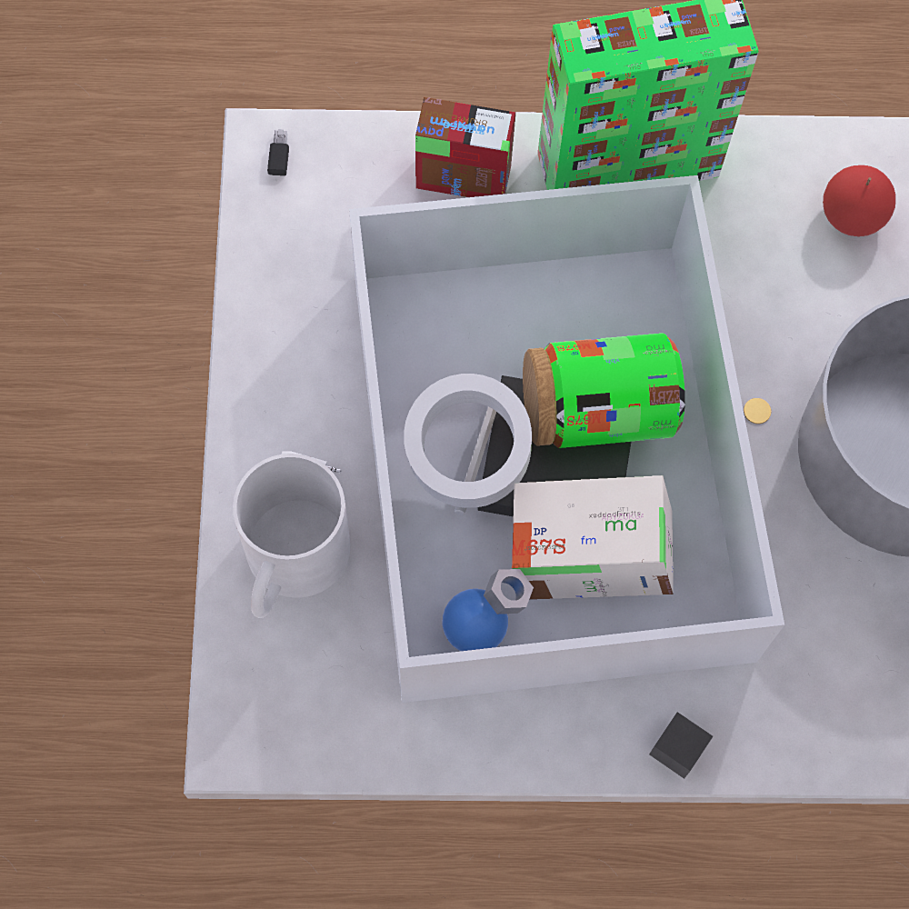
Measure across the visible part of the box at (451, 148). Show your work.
Actual size ≈ 8.5 cm
Edges: (416, 142), (511, 158)
Apparent size = sqrt((511 - 416)^2 + (158 - 142)^2) = 96 px
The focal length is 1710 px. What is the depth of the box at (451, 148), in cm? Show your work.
Distance = focal length * actual size / apparent size = 1710 * 8.5 / 96 = 151.4 cm
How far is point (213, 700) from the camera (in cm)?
142.3
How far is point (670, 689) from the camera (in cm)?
143.2
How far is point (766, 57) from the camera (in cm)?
269.0
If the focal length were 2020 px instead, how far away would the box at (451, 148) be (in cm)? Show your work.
Distance = focal length * actual size / apparent size = 2020 * 8.5 / 96 = 178.9 cm
